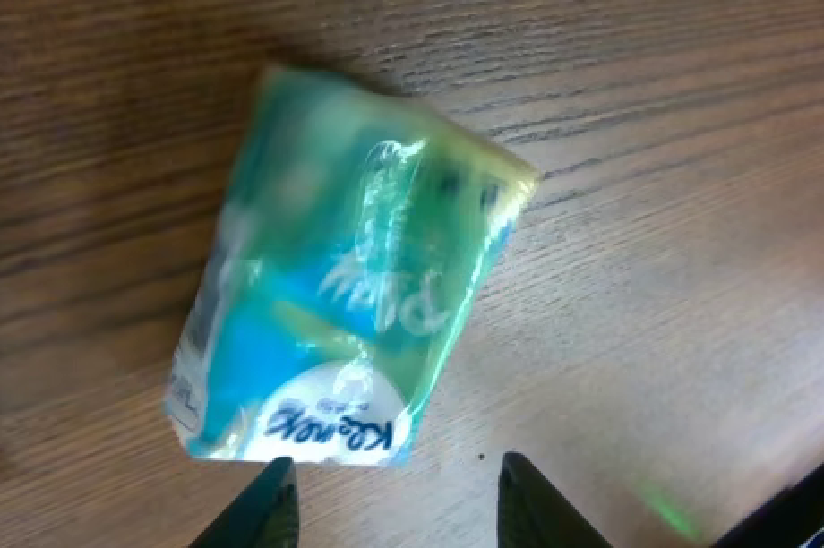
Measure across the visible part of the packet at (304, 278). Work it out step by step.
Physical size: about 4.5 cm
Edge pixels: (216, 250), (461, 330)
Size in the image = sqrt((461 - 216)^2 + (330 - 250)^2) = 258 px
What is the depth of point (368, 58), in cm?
12.2
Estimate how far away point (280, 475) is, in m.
0.085
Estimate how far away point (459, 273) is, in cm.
10.0
